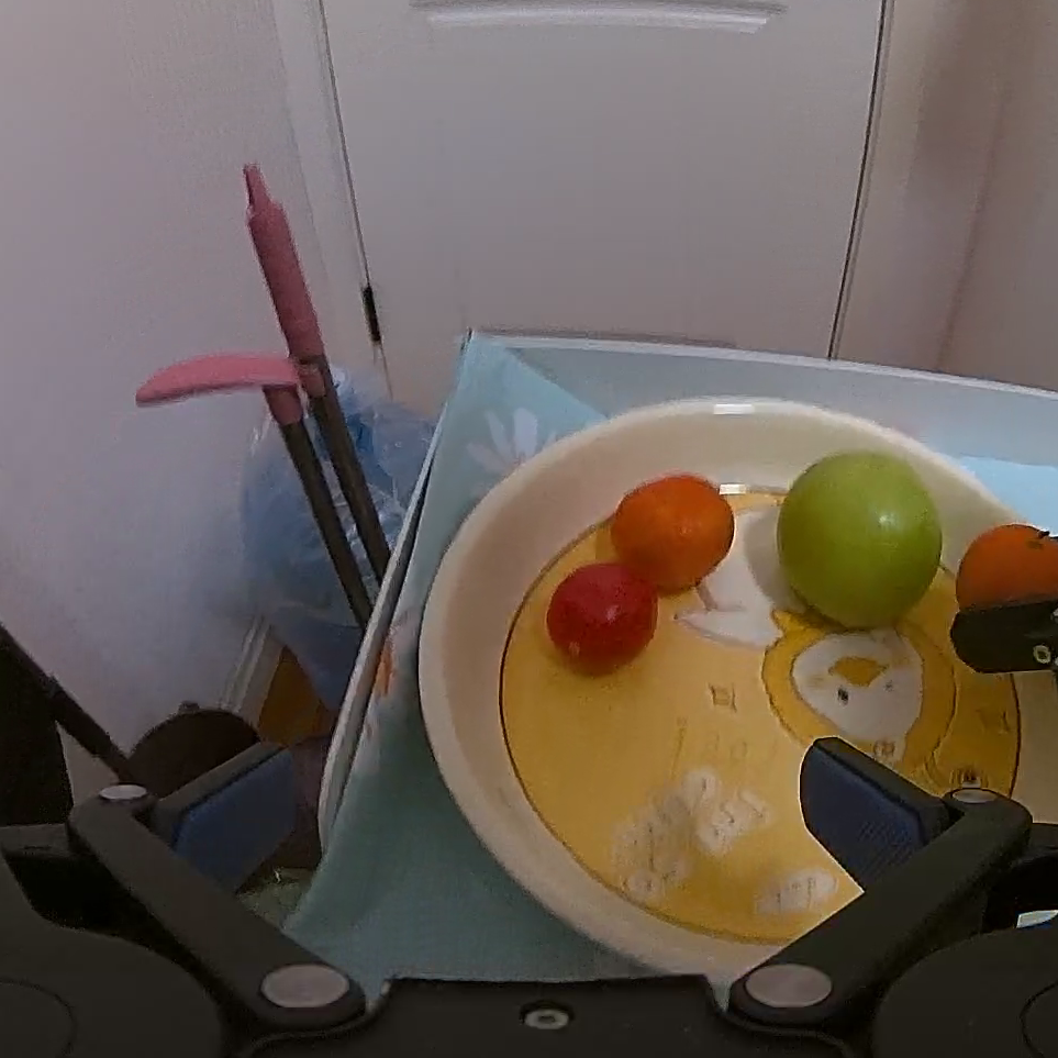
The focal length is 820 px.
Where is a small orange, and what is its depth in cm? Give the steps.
Location: (670, 524)
Opposite edges: (634, 490), (713, 568)
Size in pixels = √((713 - 634)² + (568 - 490)²) = 111 px
Actual size ≈ 3.4 cm
Depth = focal length × actual size / size in pixels = 820 × 3.4 / 111 = 25.1 cm
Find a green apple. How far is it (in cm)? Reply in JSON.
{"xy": [860, 534], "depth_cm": 22.6}
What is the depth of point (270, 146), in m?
0.987
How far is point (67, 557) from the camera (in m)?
0.697
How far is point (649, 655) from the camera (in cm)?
24.7
